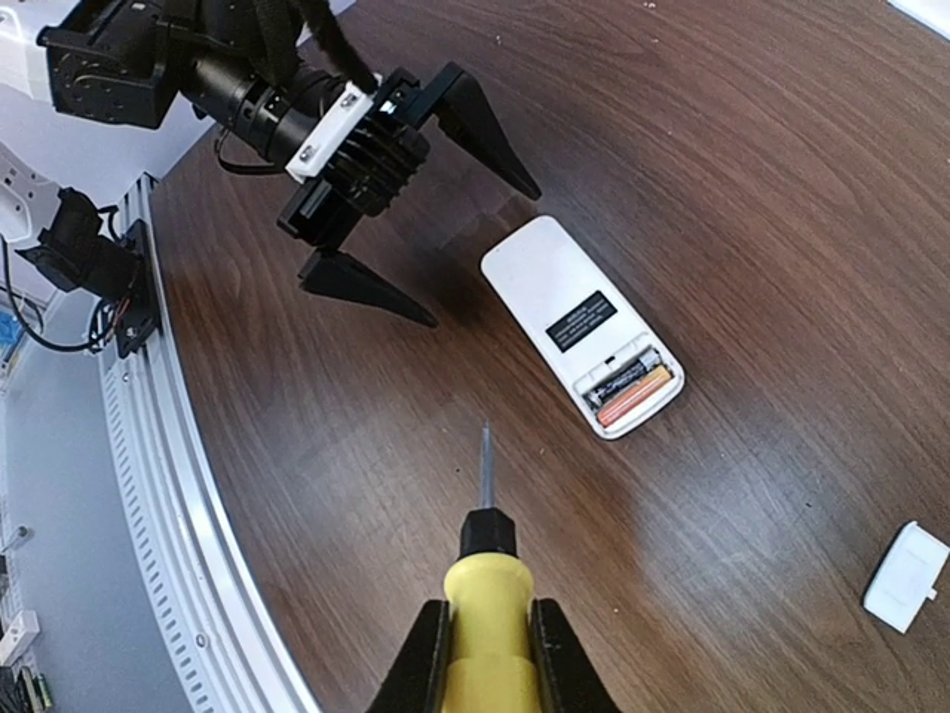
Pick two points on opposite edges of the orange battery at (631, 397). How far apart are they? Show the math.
Physical span: about 4.4 cm
Edges: (598, 422), (669, 370)
Span in the image = sqrt((669 - 598)^2 + (422 - 370)^2) = 88 px
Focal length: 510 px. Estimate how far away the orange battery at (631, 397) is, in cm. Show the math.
Depth = focal length * physical span / span in the image = 510 * 4.4 / 88 = 25.5 cm
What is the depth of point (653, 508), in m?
0.23
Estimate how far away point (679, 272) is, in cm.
27.0
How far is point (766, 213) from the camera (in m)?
0.26
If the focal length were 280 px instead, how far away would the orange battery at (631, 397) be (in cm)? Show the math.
Depth = focal length * physical span / span in the image = 280 * 4.4 / 88 = 14.0 cm
